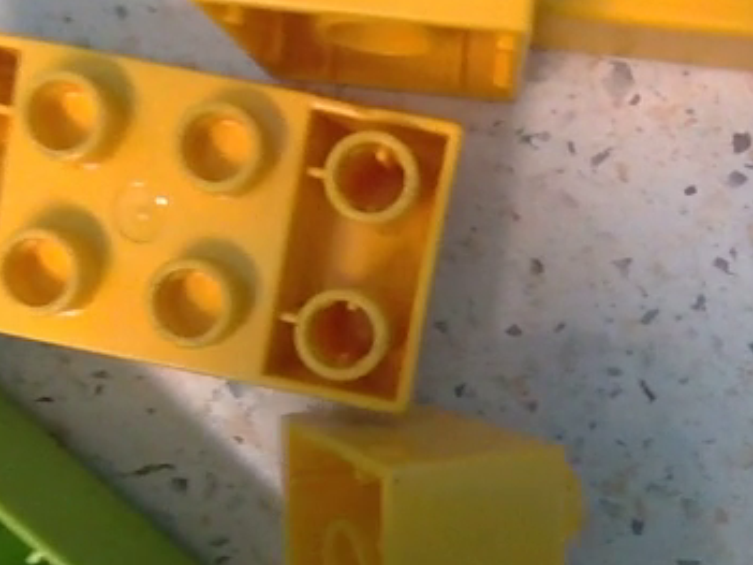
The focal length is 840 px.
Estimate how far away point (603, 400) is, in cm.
10.8
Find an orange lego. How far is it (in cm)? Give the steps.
Location: (63, 196)
Edge pixels: (115, 353), (173, 66)
Apparent span = sqrt((173 - 115)**2 + (353 - 66)**2) = 293 px
Real span ~ 3.1 cm
Distance = focal length * real span / apparent span = 840 * 3.1 / 293 = 8.9 cm
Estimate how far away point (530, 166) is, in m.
0.106
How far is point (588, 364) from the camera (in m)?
0.108
